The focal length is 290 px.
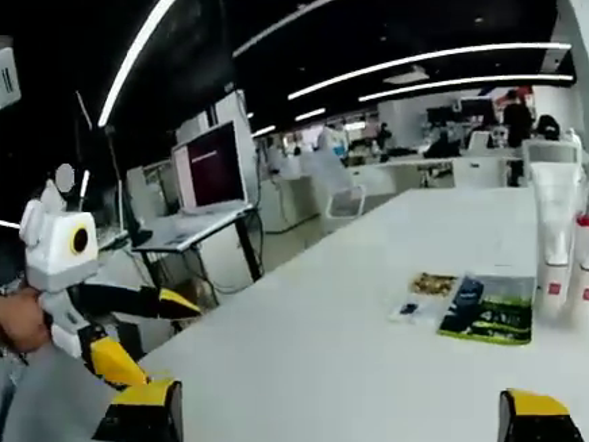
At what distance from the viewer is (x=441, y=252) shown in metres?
0.491

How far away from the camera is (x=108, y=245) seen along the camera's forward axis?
113.6cm

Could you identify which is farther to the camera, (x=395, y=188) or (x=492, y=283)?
(x=395, y=188)

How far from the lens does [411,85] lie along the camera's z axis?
479.3 cm

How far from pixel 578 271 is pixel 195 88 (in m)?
0.810

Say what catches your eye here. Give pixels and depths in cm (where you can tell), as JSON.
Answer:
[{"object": "red-capped bottle", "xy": [588, 264]}, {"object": "tall tube", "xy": [554, 239], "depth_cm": 20.4}]

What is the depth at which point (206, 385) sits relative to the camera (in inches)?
11.94

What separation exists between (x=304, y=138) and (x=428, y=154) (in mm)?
3343

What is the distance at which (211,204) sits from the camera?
2.739 ft

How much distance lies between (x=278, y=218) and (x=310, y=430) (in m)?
3.626

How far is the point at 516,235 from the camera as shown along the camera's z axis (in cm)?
45.9

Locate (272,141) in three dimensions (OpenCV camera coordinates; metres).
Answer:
(-0.476, -1.609, 5.610)

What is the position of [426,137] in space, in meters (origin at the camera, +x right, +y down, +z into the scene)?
(2.409, -1.656, 4.831)

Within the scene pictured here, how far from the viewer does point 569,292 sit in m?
0.190

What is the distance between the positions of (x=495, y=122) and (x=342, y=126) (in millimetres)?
2918

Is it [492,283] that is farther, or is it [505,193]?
[505,193]

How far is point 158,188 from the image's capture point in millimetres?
4650
